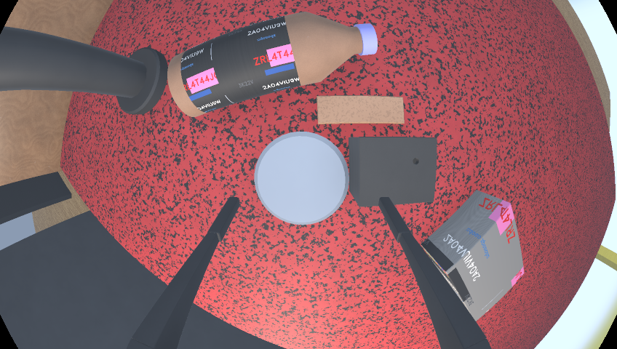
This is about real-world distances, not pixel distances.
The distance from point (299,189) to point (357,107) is 9.5 cm.
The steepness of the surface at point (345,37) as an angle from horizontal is 33°.
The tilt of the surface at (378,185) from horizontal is 0°.
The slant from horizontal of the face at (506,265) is 0°.
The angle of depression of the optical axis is 80°.
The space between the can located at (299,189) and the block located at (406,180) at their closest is 0.5 cm.
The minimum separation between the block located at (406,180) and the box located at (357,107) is 1.4 cm.
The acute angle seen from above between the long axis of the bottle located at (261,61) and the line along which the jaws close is 12°.
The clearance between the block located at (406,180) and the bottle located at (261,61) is 5.6 cm.
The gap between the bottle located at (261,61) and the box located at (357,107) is 1.4 cm.
